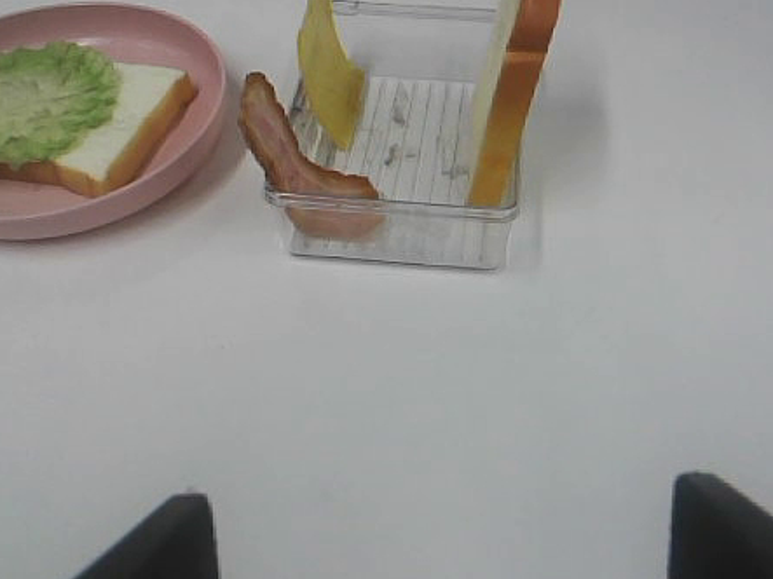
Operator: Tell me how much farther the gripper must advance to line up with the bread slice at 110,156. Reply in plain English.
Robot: I'd say 396 mm.
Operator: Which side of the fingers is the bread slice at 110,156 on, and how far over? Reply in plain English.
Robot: Close to 172 mm left.
